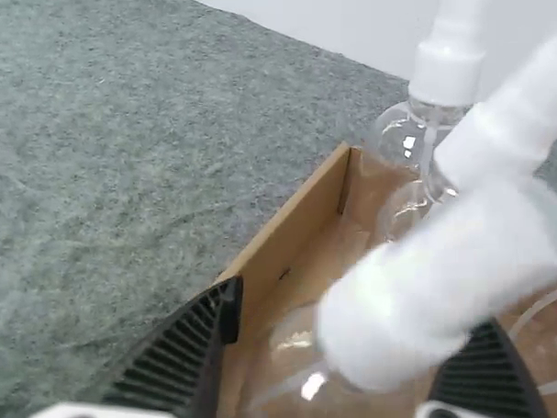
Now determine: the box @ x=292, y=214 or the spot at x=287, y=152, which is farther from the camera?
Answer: the spot at x=287, y=152
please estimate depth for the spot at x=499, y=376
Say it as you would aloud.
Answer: three inches
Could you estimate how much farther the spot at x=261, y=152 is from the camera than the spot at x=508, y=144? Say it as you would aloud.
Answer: eight inches
